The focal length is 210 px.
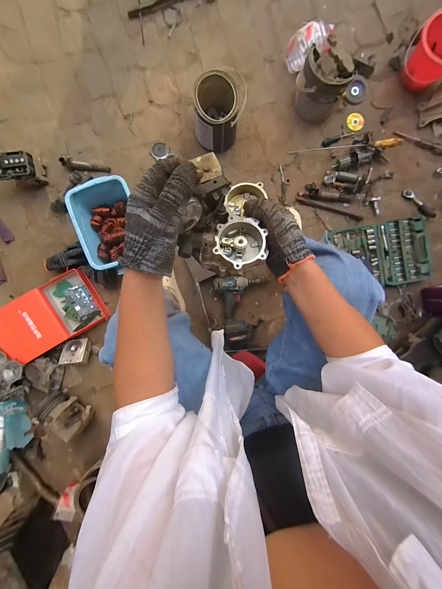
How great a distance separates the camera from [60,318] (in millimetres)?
765

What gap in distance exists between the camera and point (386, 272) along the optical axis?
2.580 feet

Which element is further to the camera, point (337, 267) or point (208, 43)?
point (208, 43)

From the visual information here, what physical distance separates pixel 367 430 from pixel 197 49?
1.202m

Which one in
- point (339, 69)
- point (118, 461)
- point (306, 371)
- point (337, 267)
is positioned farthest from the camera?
point (339, 69)

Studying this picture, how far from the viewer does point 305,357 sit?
16.42 inches

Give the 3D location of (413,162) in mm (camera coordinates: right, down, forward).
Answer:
(702, -483, 766)

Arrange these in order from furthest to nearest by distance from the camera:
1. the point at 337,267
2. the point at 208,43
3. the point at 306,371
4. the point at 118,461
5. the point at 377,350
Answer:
the point at 208,43
the point at 306,371
the point at 337,267
the point at 377,350
the point at 118,461

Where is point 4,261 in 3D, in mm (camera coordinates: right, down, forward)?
(-833, -126, 806)

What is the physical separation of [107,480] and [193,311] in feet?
2.038

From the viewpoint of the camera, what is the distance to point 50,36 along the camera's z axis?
29.27 inches

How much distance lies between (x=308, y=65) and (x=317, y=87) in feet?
0.227

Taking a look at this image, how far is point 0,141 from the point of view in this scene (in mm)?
775

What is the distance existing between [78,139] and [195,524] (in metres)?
1.103

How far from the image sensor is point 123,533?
0.183 m

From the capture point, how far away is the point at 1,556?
63.3 centimetres

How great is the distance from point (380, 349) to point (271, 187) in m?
0.713

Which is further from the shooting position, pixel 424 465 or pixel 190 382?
pixel 190 382

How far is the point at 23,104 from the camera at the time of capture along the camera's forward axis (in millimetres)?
764

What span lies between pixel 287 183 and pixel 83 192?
711 millimetres

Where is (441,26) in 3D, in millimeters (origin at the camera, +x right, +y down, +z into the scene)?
(687, -837, 653)

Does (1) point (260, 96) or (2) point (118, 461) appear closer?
(2) point (118, 461)

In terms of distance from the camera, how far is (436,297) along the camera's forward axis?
766 mm
